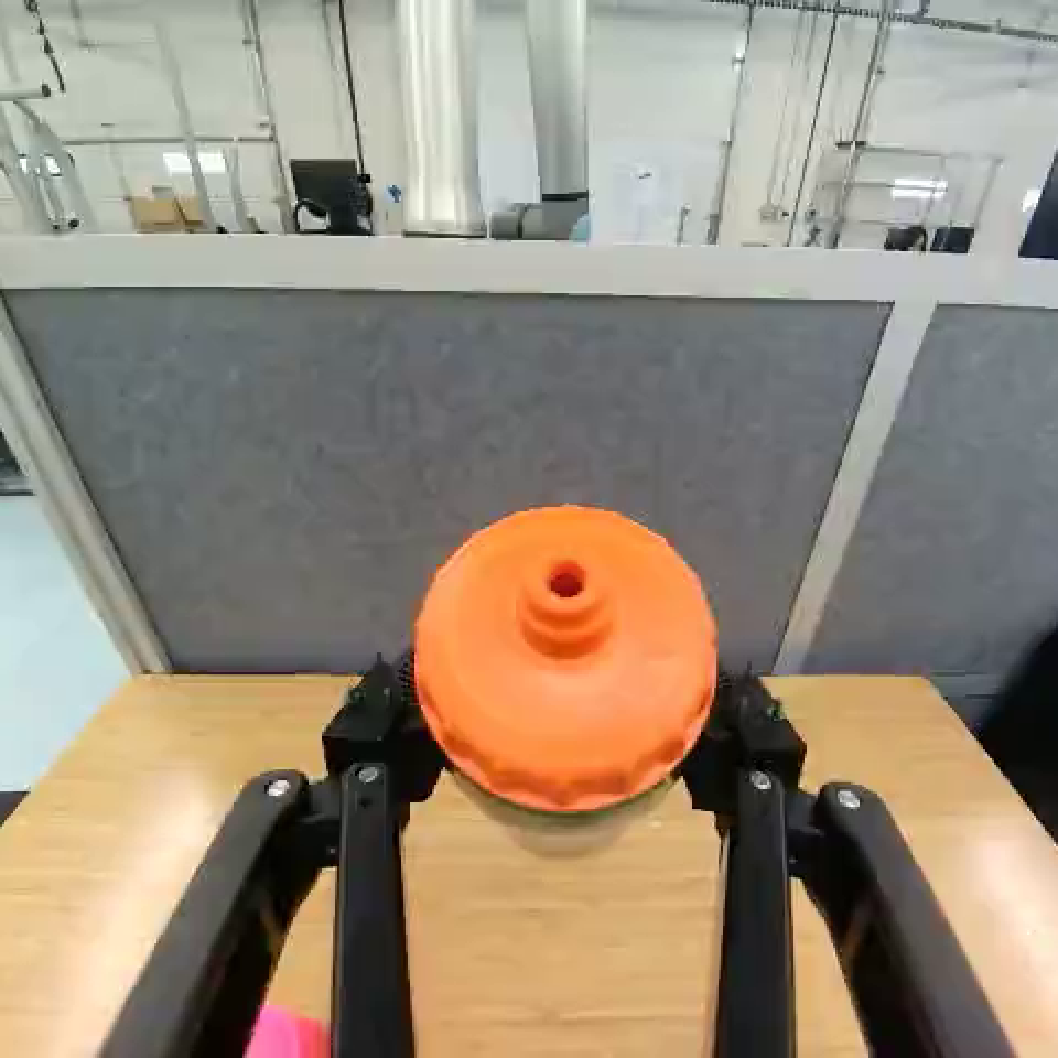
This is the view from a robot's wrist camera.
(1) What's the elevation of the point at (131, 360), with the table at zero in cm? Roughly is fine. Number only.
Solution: 40
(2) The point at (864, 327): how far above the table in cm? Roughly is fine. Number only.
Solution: 44
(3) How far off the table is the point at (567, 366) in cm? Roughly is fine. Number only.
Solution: 40
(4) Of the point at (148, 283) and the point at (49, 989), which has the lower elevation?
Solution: point at (49, 989)
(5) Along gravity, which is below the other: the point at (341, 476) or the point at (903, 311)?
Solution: point at (341, 476)
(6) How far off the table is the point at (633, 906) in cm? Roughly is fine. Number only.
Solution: 0
